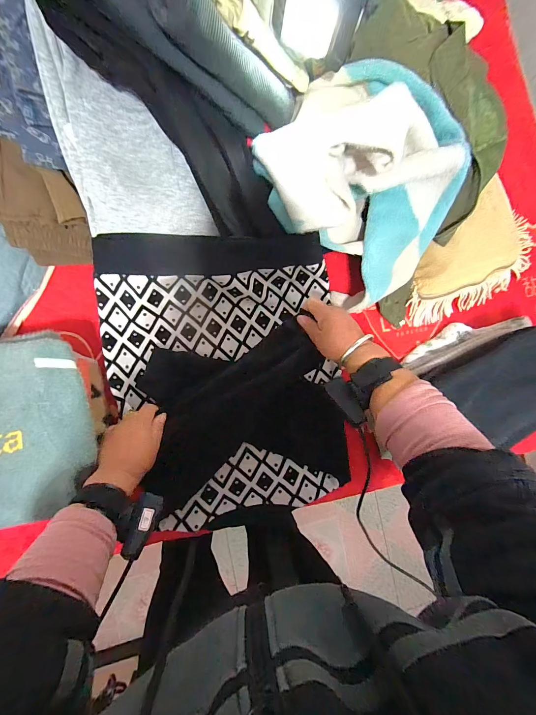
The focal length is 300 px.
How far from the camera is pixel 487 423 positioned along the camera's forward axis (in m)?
0.499

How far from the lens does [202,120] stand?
407 mm

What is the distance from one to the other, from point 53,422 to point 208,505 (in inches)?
10.71

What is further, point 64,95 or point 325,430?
point 325,430

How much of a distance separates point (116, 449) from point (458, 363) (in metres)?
0.564

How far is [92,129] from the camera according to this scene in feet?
1.337

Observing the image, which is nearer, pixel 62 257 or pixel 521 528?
pixel 521 528

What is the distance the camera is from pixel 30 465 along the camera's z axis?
15.16 inches

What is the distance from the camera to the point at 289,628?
20.2 centimetres

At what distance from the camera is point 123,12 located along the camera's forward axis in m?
0.320

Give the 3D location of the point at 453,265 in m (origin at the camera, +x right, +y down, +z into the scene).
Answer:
(0.345, -0.171, 0.555)

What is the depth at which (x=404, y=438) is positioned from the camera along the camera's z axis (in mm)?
327

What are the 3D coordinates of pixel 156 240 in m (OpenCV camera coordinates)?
(-0.178, -0.187, 0.473)

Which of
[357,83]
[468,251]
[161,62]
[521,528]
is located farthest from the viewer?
[468,251]

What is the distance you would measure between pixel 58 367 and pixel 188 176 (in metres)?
0.335

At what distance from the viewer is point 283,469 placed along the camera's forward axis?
538 mm

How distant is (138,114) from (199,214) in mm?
155

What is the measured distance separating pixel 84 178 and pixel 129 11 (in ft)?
0.631

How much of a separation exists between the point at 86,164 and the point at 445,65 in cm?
55.7

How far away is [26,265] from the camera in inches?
19.54

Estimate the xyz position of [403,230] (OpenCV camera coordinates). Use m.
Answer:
(0.234, -0.219, 0.513)

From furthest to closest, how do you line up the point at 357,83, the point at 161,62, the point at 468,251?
the point at 468,251, the point at 357,83, the point at 161,62
